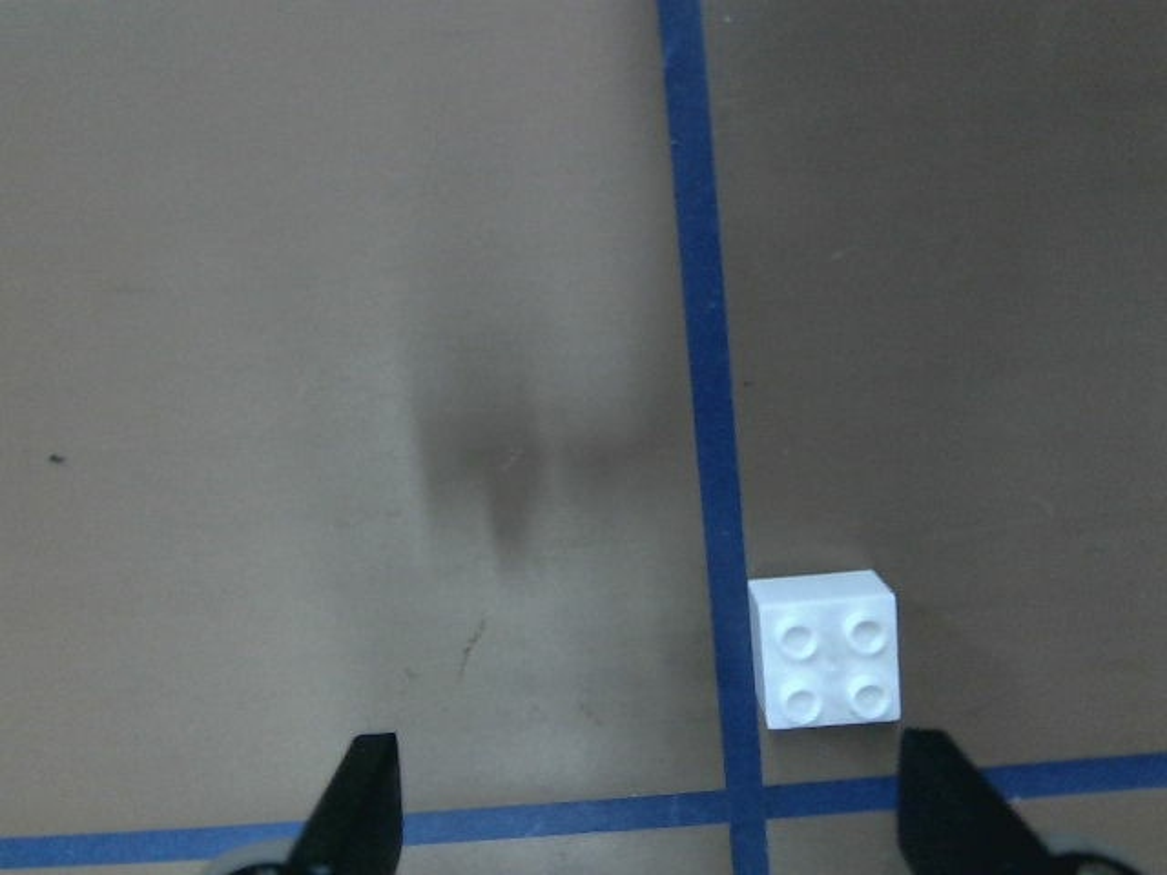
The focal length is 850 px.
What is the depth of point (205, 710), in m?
0.23
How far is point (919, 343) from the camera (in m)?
0.21
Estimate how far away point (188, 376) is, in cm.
21.9
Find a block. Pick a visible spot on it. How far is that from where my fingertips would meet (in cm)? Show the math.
Where the fingertips would meet: pixel (653, 744), depth ~ 16.0 cm
Block: pixel (825, 627), depth ~ 20.1 cm
Ahead = object depth - fingertip depth = 20.1 - 16.0 = 4.1 cm
Right of the fingertips ~ 4.4 cm
Down from the fingertips ~ -1.3 cm
Distance = sqrt(ahead**2 + right**2 + down**2) = sqrt(4.1**2 + 4.4**2 + (-1.3)**2) = 6.2 cm
